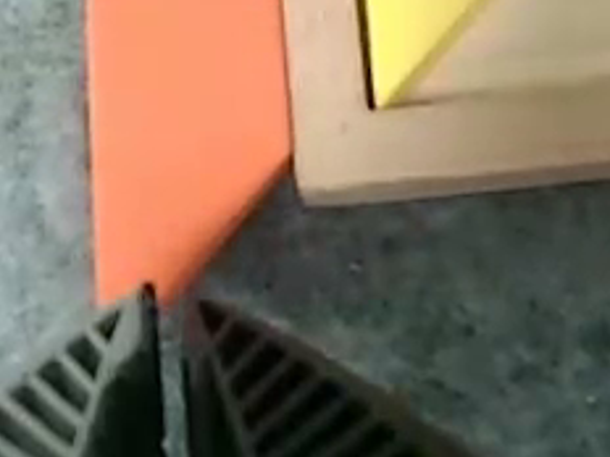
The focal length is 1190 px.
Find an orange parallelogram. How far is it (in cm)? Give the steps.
Location: (193, 66)
Edges: (87, 75), (285, 67)
Size in the image = sqrt((285 - 87)**2 + (75 - 67)**2) = 198 px
Real size ~ 2.3 cm
Distance from the camera = focal length * real size / size in the image = 1190 * 2.3 / 198 = 13.8 cm
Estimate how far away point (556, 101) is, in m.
0.134
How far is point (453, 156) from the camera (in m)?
0.134
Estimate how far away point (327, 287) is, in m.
0.137
